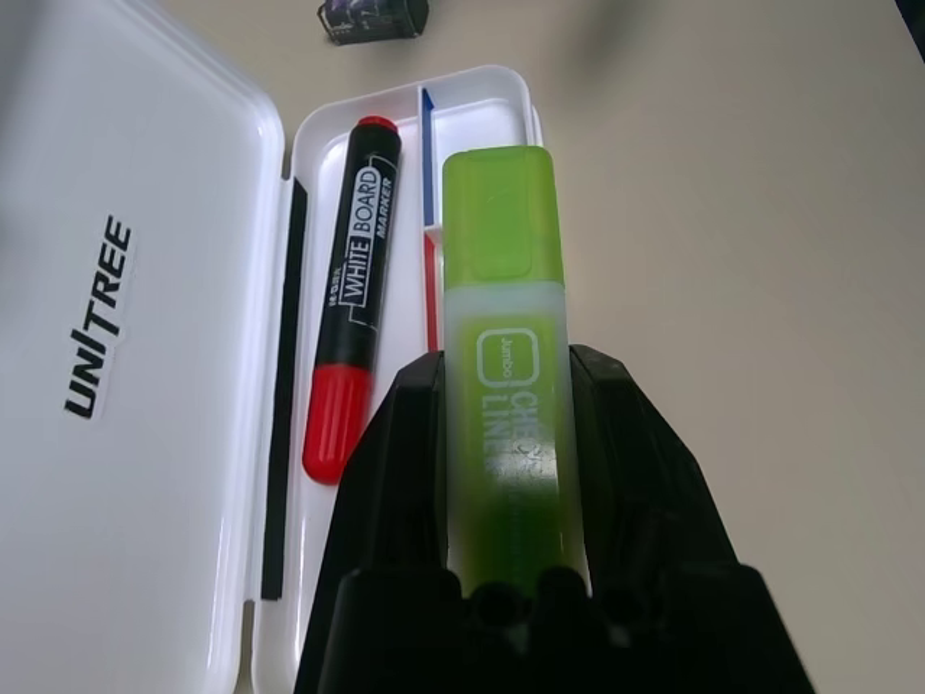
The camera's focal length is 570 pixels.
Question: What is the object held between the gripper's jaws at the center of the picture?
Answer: It is a green highlighter.

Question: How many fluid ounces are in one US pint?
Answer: 16 fluid ounces

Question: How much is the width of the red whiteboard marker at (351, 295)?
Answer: roughly 0.017 m

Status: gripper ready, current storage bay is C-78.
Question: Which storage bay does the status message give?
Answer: C-78

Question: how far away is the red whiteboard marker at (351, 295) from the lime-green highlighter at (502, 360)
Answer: roughly 0.079 m

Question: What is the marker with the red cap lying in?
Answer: The open white case

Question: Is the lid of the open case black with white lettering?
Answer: No, it's white with black lettering.

